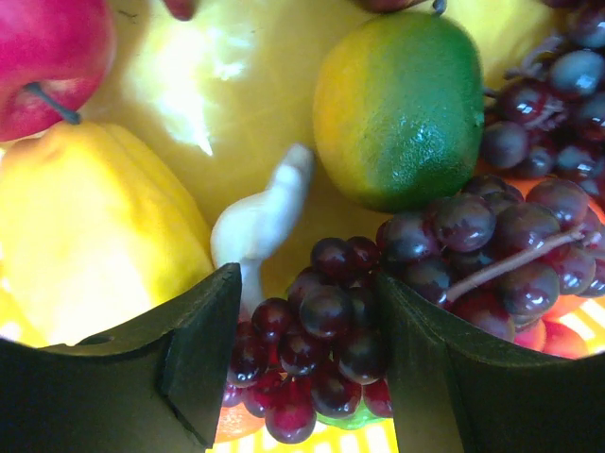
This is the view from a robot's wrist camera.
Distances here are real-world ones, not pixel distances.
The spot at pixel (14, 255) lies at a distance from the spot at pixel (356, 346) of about 128 millimeters.
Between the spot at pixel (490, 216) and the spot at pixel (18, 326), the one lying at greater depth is the spot at pixel (18, 326).
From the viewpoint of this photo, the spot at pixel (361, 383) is 121 millimeters away.
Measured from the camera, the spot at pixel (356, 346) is 119 millimeters away.
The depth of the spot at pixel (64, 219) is 132 millimeters.
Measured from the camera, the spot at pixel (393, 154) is 127 millimeters away.
